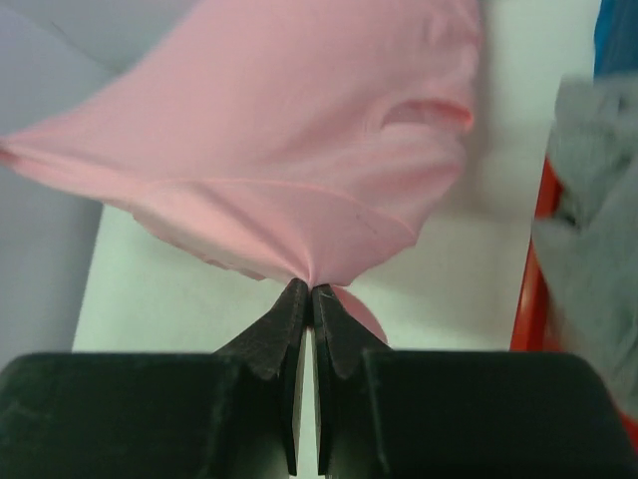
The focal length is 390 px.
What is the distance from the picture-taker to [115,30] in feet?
2.388

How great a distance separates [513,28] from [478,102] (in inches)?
4.09

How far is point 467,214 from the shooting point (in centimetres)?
47.4

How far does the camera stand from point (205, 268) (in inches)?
26.35

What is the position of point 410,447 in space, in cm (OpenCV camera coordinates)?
(0.7, 1.5, 2.9)

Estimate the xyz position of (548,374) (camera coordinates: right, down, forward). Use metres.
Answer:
(0.019, 0.011, 0.032)

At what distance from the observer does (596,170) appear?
1.053ft

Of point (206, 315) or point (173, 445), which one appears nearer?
point (173, 445)

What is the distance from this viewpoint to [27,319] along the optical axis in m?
0.782

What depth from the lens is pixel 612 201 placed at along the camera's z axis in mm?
294

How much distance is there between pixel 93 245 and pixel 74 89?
0.341 meters

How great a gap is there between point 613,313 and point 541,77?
302 mm

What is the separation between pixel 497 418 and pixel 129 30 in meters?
0.877

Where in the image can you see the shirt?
[299,150]

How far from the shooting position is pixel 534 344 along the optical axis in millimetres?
350

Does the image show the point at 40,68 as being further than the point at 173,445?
Yes

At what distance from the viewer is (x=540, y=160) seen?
445mm

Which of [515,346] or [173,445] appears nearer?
[173,445]
